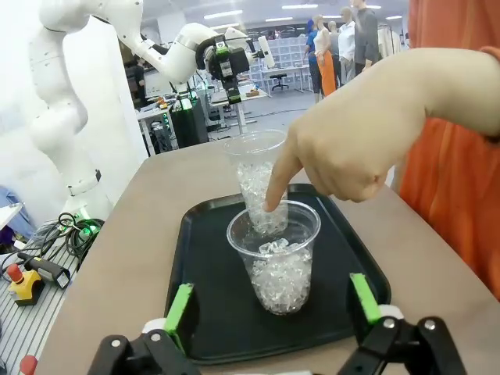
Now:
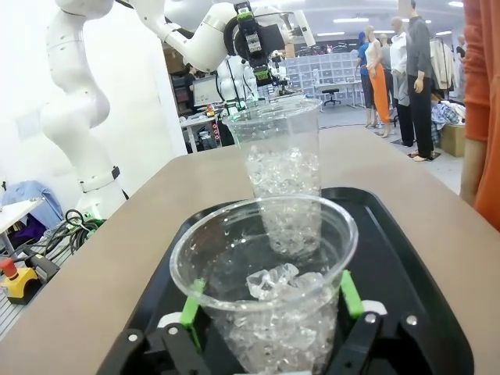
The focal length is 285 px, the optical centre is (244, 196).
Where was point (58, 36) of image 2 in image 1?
[41, 52]
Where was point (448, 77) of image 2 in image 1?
hidden
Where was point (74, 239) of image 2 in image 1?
[68, 239]
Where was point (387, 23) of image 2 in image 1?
[336, 9]
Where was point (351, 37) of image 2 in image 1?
[300, 22]
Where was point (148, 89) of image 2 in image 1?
[108, 88]
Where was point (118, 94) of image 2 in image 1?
[79, 93]
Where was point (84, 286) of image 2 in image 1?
[114, 275]
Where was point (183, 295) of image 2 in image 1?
[201, 269]
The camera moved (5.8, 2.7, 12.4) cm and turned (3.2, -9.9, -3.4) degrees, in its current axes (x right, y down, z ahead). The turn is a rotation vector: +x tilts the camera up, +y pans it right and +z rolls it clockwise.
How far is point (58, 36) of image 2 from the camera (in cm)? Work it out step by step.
In image 1: (41, 52)
Lens distortion: too large to triangulate
Estimated depth ≈ 51.8 cm
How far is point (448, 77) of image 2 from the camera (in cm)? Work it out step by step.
In image 1: hidden, so can't triangulate
Estimated depth ≈ 311.4 cm
